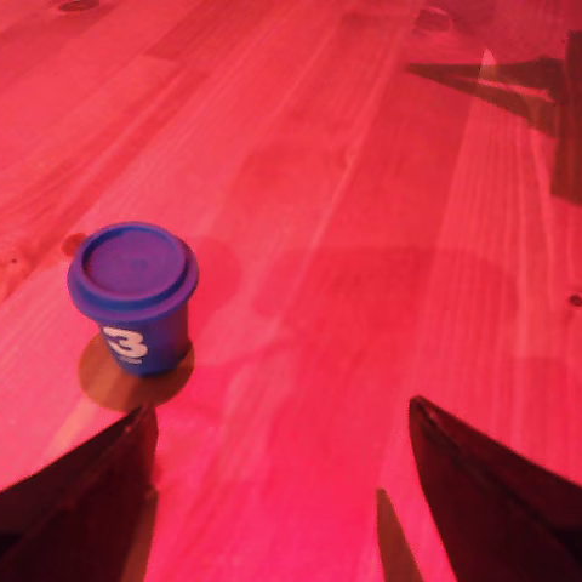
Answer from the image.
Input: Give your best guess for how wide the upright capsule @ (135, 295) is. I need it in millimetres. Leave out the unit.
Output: 33
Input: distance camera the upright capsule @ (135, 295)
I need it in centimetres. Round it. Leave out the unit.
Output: 15
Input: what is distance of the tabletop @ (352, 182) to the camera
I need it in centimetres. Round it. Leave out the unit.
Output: 25
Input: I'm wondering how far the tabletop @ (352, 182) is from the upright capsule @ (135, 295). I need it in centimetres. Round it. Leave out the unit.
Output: 14
